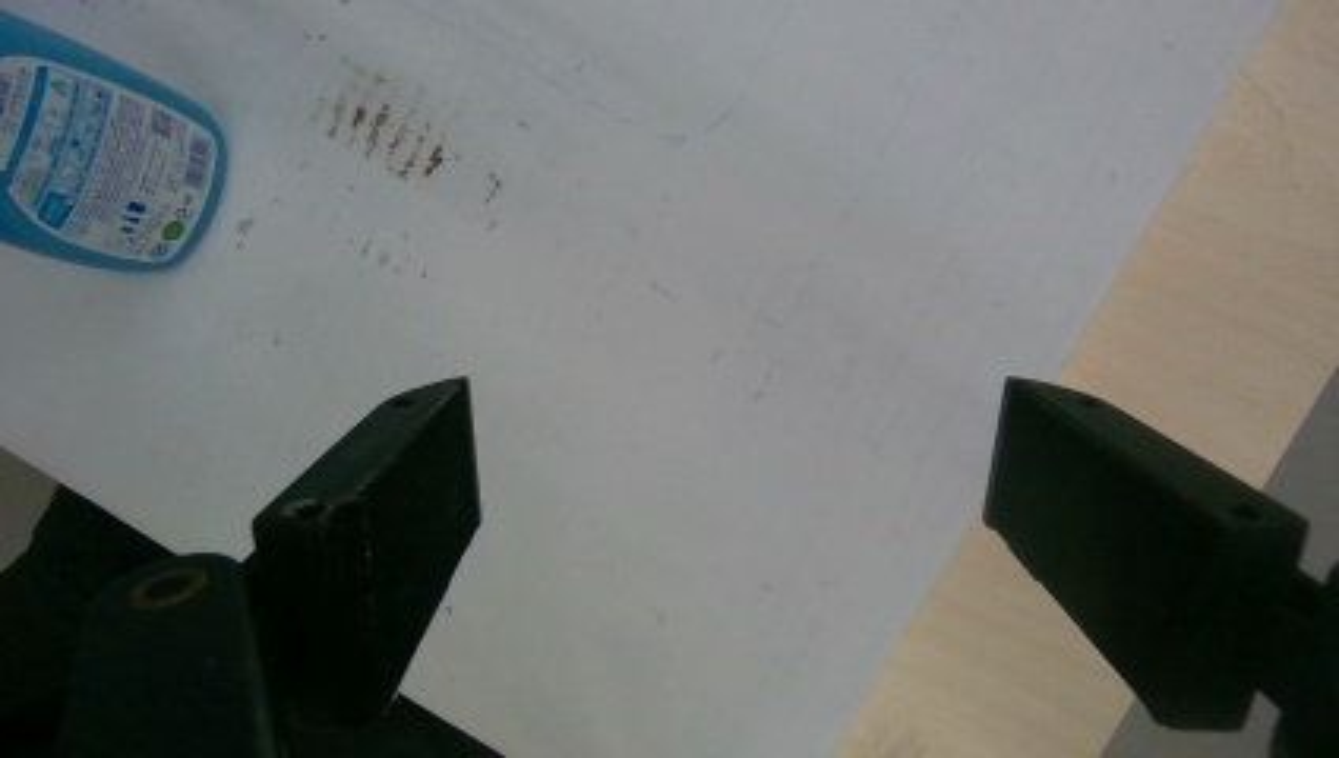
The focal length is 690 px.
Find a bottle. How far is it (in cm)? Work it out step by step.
Pixel: (115, 153)
Edges: (71, 260), (120, 64)
Size in the image = √((120 − 71)² + (260 − 64)²) = 202 px
Real size ≈ 8.5 cm
Distance = focal length × real size ÷ size in the image = 690 × 8.5 ÷ 202 = 29.0 cm
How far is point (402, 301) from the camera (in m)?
0.339
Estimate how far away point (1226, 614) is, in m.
0.067
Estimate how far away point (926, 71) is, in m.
0.322
